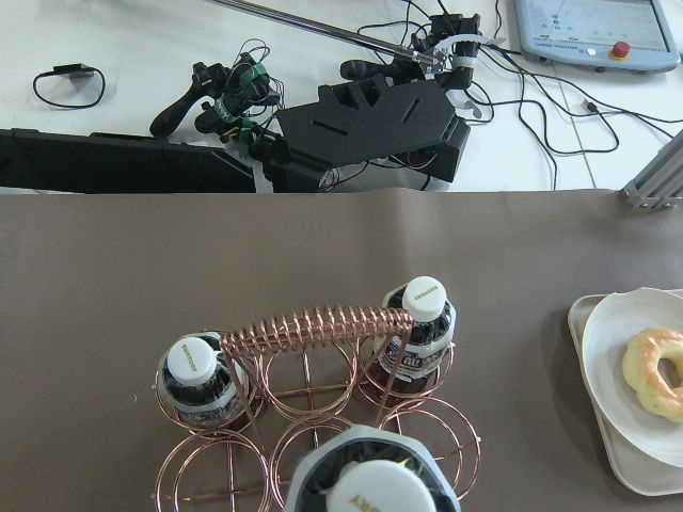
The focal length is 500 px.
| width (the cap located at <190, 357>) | 0.032 metres |
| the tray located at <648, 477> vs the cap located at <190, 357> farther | The tray |
